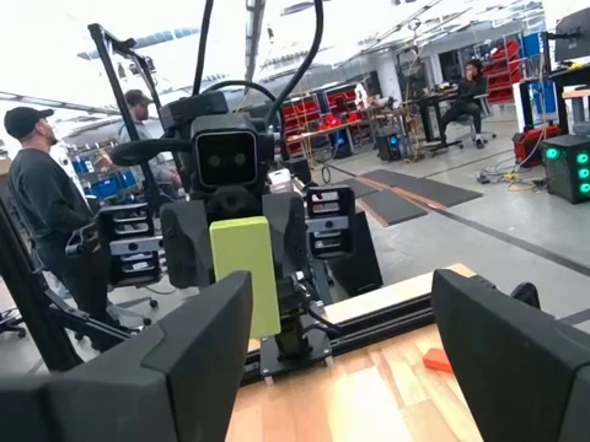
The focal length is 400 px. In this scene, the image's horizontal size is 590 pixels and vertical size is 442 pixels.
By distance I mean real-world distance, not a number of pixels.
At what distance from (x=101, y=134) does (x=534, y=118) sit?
5.003 meters

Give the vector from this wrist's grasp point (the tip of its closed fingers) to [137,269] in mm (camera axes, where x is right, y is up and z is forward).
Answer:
(-135, -19, 199)

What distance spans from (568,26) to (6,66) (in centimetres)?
537.3

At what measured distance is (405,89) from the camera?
219.04 inches

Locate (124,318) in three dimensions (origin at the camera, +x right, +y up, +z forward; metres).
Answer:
(-1.277, -0.735, 3.050)

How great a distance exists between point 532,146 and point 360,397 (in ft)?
14.389

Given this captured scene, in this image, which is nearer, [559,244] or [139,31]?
[559,244]

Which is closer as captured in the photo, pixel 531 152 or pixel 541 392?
pixel 541 392

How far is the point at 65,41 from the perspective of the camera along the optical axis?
427.1cm

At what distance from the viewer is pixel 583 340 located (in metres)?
0.065

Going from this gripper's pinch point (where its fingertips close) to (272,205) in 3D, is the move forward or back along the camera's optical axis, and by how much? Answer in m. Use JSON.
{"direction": "forward", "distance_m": 0.185}

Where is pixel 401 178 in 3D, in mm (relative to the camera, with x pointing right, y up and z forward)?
(1403, 559, 5175)

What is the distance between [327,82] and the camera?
5.500 metres

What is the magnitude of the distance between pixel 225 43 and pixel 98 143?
6.365ft

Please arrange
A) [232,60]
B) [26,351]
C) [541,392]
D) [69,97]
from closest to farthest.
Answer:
[541,392] → [26,351] → [69,97] → [232,60]

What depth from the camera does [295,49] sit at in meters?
5.232

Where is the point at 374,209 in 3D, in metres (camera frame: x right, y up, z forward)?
(0.857, 0.127, 4.249)

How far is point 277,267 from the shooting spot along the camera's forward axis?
232mm

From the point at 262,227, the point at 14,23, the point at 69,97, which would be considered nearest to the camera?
the point at 262,227

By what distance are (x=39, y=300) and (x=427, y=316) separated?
24.99 inches

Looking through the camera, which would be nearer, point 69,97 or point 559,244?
point 559,244

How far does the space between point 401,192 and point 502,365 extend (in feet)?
15.700

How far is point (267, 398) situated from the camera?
2.098 feet

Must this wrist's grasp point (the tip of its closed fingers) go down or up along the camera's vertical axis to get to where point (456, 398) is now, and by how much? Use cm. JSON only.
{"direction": "down", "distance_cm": 22.0}

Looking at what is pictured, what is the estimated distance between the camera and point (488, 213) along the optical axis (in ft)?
11.114

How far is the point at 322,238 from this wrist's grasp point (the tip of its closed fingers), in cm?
21.7

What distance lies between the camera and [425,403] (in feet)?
1.744
